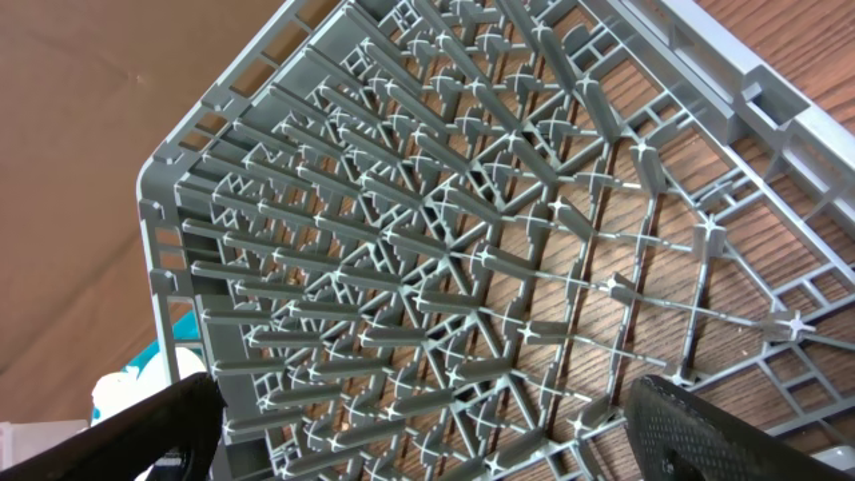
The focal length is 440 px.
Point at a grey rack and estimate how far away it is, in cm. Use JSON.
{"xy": [310, 189], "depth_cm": 46.2}
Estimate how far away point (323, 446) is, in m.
0.388
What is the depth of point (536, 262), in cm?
32.8
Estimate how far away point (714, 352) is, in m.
0.259
